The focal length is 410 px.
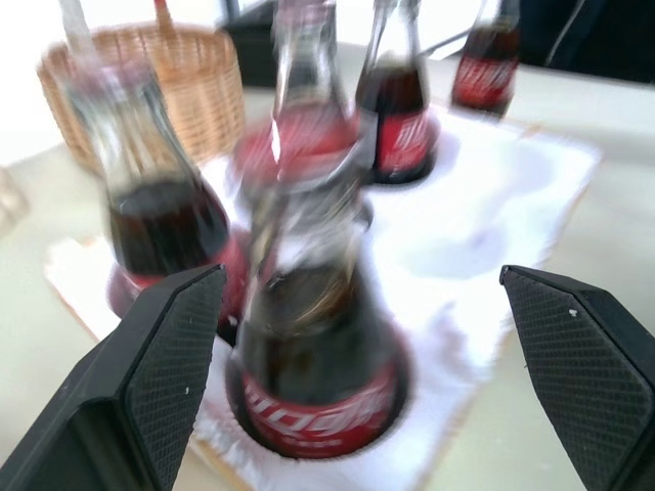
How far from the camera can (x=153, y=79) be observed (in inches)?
5.67

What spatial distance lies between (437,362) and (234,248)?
4.04 inches

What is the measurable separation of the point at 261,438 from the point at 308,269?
74 millimetres

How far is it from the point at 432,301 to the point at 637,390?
0.130 m

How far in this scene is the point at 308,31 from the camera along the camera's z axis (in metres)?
0.185

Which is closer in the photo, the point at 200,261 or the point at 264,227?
the point at 264,227

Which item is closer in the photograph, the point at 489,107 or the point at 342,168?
the point at 342,168

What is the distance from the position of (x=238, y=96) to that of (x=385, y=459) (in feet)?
1.392

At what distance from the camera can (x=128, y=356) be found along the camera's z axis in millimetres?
62

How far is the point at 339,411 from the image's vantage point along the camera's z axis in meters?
0.132

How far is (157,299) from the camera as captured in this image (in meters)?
0.075

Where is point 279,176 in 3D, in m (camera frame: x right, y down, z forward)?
(-0.011, -0.016, 0.093)

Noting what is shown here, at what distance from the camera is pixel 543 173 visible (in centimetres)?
25.5

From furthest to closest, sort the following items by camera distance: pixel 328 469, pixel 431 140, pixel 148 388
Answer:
pixel 431 140, pixel 328 469, pixel 148 388

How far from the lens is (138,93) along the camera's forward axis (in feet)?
0.456

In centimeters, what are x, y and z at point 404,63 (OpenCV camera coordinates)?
(4.9, -11.7, 25.7)

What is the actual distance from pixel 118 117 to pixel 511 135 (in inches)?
9.87

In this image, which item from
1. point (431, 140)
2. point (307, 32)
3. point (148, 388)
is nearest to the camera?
point (148, 388)

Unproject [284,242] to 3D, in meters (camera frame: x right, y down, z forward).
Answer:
(-0.011, -0.001, 0.100)

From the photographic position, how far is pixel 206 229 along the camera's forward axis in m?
0.172

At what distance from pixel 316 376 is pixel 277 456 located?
3.8 cm

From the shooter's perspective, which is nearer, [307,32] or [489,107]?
[307,32]

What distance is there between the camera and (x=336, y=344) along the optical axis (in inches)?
4.88
